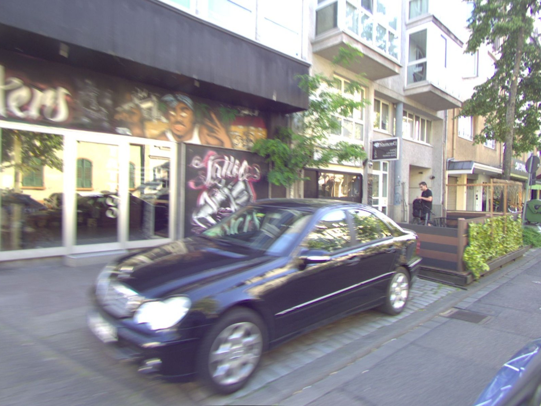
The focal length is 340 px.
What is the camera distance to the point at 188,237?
386 cm

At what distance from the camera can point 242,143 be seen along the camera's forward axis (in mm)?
8718

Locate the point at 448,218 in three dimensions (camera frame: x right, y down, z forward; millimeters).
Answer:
(5397, 447, 10664)

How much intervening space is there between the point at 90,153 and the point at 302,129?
297 inches

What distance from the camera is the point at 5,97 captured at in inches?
203

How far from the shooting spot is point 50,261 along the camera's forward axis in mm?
5701

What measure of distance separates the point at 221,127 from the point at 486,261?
6.34m

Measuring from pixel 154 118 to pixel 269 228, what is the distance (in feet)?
12.9

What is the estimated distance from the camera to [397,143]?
597 inches

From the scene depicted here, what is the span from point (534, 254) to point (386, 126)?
768cm

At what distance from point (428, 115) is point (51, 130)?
17417 millimetres

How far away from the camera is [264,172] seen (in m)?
9.03

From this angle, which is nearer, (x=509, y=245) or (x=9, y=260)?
(x=9, y=260)

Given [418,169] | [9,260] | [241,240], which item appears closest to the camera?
[241,240]

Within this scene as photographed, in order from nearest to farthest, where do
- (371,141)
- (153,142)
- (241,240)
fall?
(241,240)
(153,142)
(371,141)

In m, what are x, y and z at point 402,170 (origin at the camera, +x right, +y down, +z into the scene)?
(6.08, -1.45, 16.09)

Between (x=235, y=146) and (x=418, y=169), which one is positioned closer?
(x=235, y=146)

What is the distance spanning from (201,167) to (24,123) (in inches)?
137

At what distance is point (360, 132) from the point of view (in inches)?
513

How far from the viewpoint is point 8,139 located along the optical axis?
9.87 metres

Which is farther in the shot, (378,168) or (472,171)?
(472,171)

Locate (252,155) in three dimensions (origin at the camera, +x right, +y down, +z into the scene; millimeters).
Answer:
(-479, -1171, 8656)

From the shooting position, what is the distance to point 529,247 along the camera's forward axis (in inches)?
366
